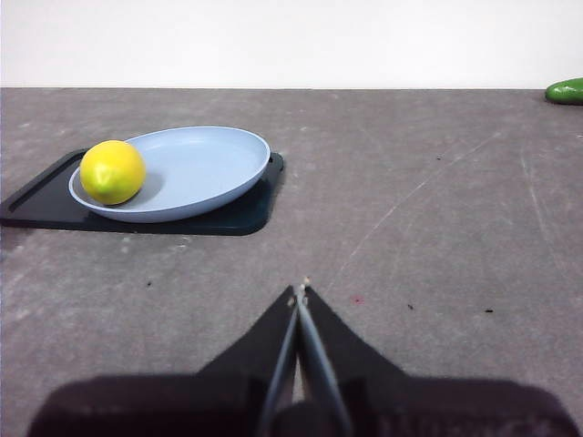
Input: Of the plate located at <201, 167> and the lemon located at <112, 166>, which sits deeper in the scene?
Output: The plate
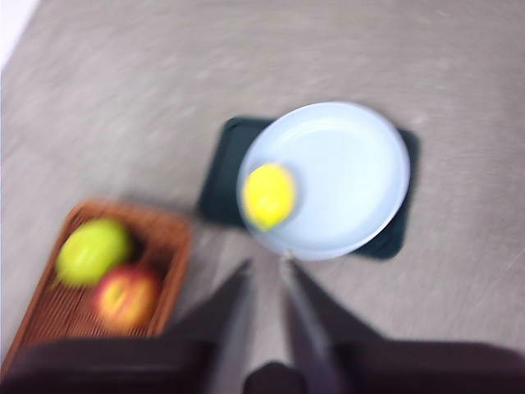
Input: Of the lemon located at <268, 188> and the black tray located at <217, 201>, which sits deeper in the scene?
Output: The black tray
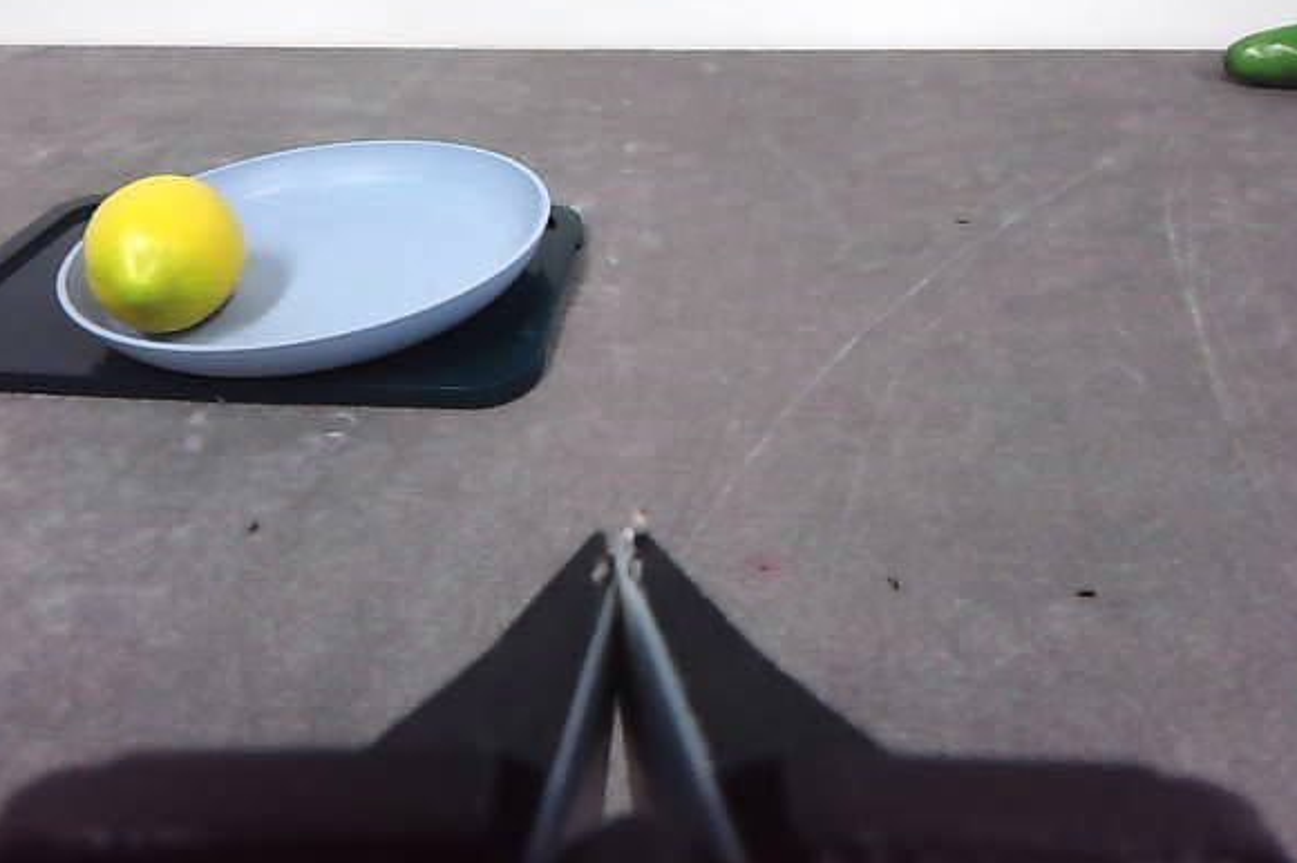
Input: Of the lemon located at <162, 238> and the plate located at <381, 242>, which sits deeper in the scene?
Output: The plate
